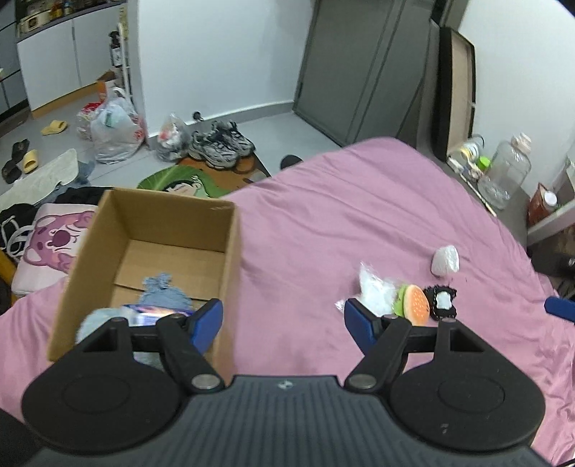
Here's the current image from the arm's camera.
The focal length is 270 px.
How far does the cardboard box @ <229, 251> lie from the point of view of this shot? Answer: Estimated at 23.3 centimeters.
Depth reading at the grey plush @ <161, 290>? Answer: I'd say 27.5 centimeters.
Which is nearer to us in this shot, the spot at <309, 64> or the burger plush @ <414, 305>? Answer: the burger plush @ <414, 305>
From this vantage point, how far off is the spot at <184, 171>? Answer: The depth is 105.4 centimeters.
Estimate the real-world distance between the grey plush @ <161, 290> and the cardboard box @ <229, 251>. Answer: Approximately 10.9 centimeters.
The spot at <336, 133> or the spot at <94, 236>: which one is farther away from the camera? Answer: The spot at <336, 133> is farther.
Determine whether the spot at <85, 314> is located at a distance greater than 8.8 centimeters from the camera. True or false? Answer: true
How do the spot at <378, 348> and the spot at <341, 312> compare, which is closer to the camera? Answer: The nearer one is the spot at <378, 348>.
